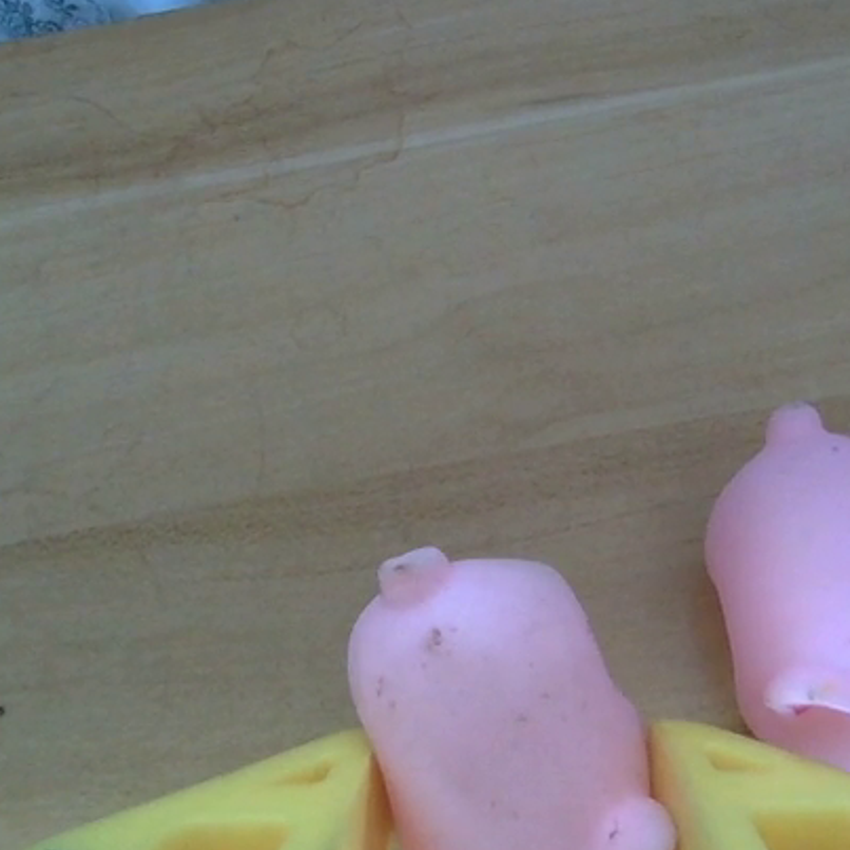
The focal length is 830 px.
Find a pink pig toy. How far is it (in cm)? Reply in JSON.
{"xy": [511, 747], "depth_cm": 7.8}
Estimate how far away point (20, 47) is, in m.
0.18
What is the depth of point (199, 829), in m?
0.07
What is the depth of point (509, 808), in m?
0.08
